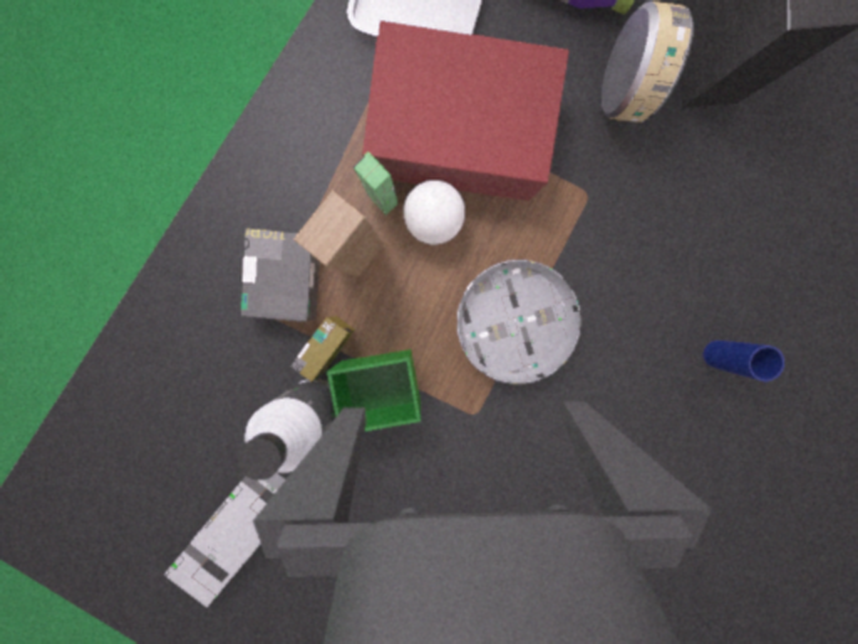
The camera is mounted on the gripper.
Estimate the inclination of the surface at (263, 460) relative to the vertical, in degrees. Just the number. 90
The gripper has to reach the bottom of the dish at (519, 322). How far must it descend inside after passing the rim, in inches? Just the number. 0.7
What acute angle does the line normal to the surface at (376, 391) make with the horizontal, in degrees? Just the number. 90
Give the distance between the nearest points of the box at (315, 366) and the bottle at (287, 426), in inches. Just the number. 0.2
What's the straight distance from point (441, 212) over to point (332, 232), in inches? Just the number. 4.3
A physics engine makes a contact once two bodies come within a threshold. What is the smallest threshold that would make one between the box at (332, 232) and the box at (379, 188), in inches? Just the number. 0.9
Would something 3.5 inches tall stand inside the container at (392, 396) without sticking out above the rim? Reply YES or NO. NO
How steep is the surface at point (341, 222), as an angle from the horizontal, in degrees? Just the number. 0
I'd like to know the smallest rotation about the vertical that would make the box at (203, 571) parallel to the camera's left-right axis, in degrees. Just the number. 50
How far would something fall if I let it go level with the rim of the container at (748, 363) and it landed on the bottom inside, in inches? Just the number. 2.0
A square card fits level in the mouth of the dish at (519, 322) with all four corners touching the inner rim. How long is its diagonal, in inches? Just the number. 4.7
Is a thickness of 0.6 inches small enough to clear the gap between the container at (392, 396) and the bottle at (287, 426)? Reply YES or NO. NO
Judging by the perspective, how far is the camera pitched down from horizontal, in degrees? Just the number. 86
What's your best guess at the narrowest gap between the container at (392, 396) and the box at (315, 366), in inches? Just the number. 0.3
